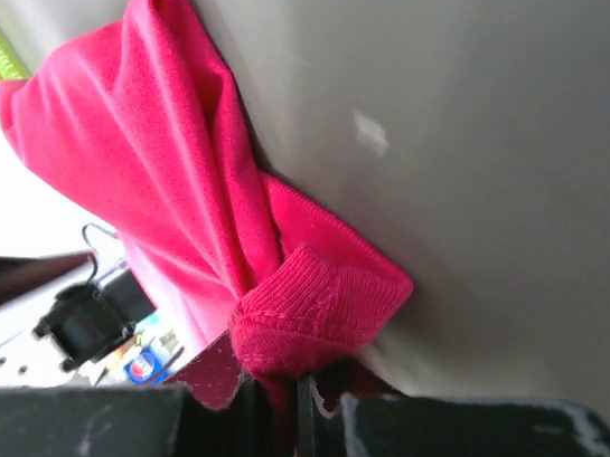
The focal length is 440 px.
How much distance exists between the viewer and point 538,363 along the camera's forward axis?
7.0cm

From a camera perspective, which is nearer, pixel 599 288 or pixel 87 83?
pixel 599 288

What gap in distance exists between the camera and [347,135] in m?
0.074

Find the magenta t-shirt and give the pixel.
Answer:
[176, 160]

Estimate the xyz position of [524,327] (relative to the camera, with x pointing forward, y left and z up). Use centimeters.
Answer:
(6.8, -3.4, -1.5)

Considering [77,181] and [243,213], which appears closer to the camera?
[243,213]

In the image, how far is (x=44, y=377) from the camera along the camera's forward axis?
0.433 meters

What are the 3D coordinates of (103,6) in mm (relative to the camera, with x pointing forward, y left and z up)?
(136, 63, 70)

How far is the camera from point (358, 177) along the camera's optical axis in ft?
0.259

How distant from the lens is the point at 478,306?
7.4cm

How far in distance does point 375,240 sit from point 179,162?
53mm

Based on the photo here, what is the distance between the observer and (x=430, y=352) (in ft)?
0.326

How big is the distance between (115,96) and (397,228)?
3.04 inches

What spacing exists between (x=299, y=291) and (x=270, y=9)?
0.051m

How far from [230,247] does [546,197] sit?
0.076 metres

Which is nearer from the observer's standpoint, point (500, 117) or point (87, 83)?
point (500, 117)

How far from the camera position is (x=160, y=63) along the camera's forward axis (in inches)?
3.72

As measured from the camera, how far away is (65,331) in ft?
1.479
